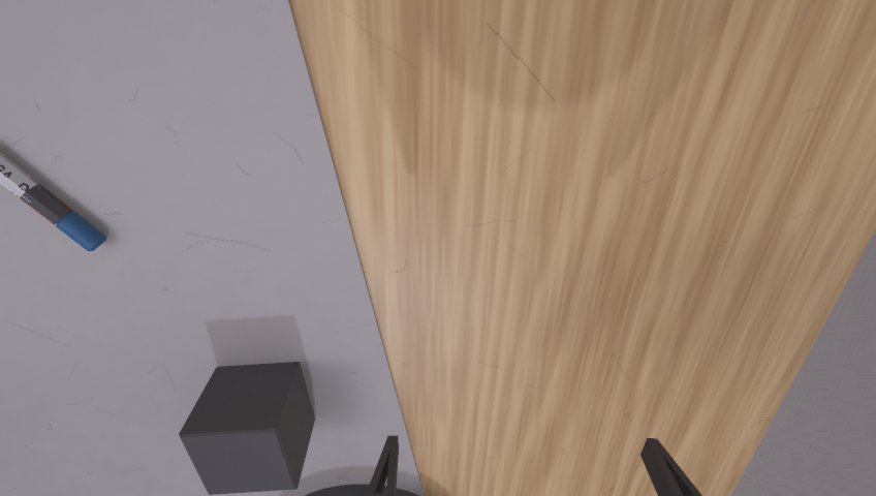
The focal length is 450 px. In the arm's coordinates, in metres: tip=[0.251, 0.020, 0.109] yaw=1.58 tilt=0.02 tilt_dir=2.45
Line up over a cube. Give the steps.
Cube: pixel (250, 429)
Spot straight below the gripper: (487, 290)
Gap right in the picture ≈ -0.092 m
Gap up in the picture ≈ -0.038 m
Picture right, in the arm's axes = (cos(yaw), sin(yaw)) = (cos(1.58), sin(1.58)) = (-0.009, 1.000)
Picture up, in the arm's axes = (-sin(yaw), cos(yaw)) = (-1.000, -0.009)
Move = gap right · picture right + gap up · picture up = -0.092 · (-0.009, 1.000) + (-0.038) · (-1.000, -0.009) = (0.039, -0.092) m
Target = tip + move = (0.251, 0.020) + (0.039, -0.092) = (0.290, -0.072) m
Distance to move = √(0.039² + (-0.092)²) = 0.100 m
Lined up to begin with (within 0.02 m)? 0.100 ≥ 0.02, so no
